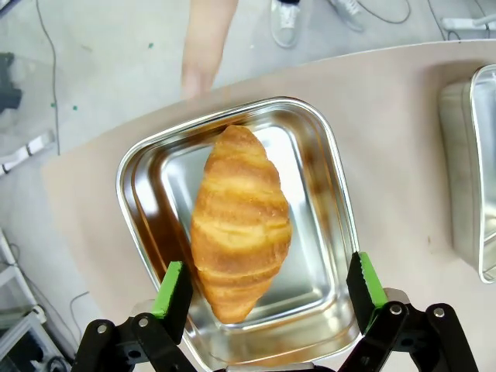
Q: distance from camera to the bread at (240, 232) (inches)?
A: I'd estimate 6.5in.
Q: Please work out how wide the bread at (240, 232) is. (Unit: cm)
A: Probably around 6.5cm.
